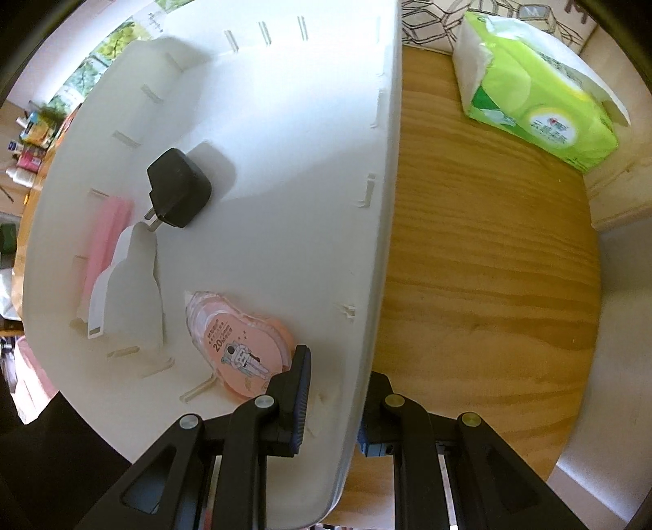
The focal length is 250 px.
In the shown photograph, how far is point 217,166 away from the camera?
15.1cm

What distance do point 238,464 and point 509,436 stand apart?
17.9 centimetres

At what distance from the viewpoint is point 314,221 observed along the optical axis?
0.138 metres

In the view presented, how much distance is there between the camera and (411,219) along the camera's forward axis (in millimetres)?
145

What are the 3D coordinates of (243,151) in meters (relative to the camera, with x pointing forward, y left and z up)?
(0.148, 0.059, 0.093)

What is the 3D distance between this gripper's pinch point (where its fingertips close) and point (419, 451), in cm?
7.8

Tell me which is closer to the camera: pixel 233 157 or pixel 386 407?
pixel 386 407

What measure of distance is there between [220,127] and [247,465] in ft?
0.675

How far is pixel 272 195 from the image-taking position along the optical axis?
144mm

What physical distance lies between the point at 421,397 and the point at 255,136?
0.663 ft

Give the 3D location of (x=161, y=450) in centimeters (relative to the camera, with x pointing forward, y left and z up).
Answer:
(5.0, 4.9, -4.8)

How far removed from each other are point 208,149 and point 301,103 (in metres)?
0.076

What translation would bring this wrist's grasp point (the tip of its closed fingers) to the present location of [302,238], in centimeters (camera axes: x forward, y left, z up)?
(0.9, 1.6, 6.3)

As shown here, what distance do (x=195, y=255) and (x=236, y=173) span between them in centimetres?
6.0

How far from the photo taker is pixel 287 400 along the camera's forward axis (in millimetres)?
79

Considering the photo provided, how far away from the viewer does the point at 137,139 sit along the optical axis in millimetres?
155

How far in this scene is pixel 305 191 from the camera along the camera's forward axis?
0.141 m

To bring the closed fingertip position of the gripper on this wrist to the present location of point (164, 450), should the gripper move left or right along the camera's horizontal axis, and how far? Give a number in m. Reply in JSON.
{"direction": "left", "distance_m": 0.049}

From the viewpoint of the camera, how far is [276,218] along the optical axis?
0.470 ft

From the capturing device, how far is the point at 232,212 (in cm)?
14.7

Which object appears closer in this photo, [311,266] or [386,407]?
[386,407]

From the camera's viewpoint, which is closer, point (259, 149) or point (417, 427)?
point (417, 427)

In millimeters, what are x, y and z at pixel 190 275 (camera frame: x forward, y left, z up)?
(142, 87, 7)

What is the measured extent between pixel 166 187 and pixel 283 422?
0.161 meters

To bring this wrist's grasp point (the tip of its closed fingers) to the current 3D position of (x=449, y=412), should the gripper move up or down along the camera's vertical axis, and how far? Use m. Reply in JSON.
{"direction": "down", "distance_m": 0.043}
